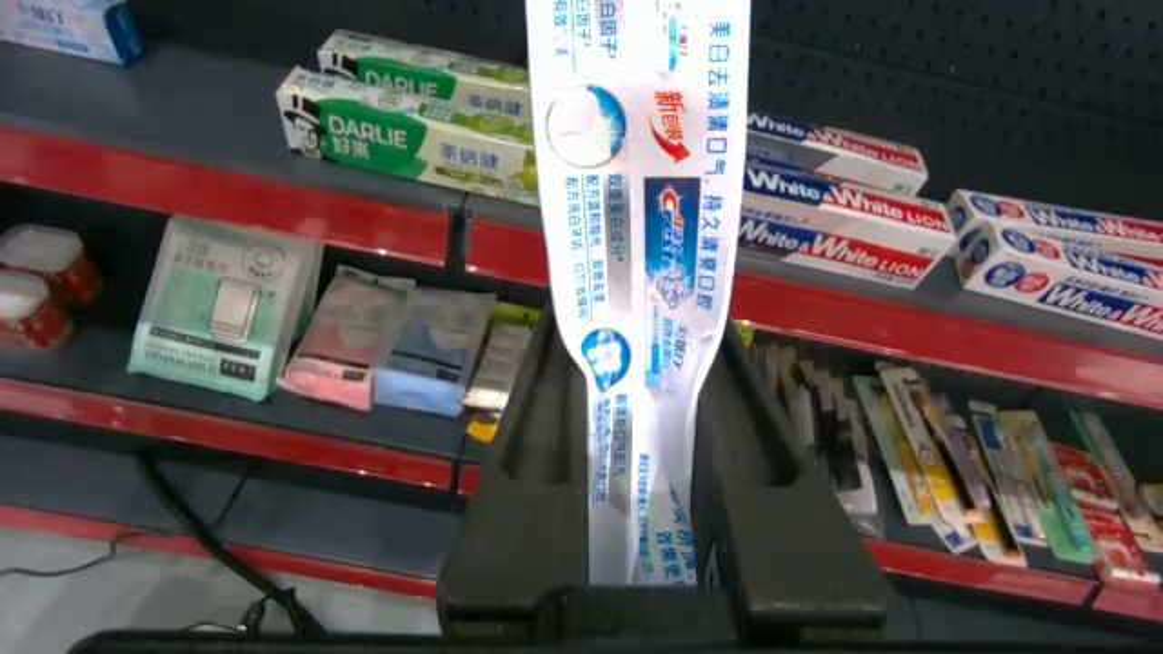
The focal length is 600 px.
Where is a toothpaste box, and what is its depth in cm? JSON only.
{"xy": [854, 229], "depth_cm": 42.7}
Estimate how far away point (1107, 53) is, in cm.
56.6
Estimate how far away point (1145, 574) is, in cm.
78.2
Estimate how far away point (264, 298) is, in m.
0.772
